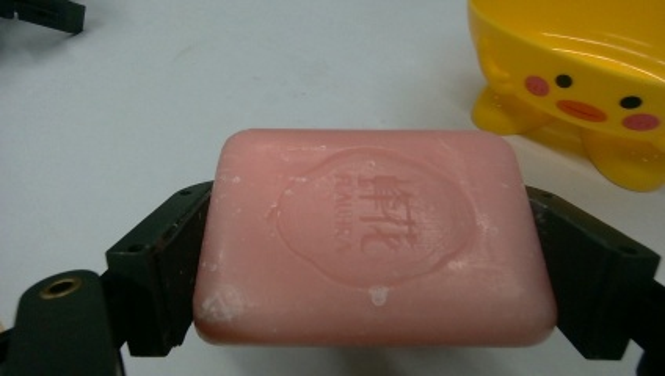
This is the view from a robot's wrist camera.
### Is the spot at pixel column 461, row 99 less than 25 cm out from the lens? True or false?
true

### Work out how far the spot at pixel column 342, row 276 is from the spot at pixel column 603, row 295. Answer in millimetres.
50 mm

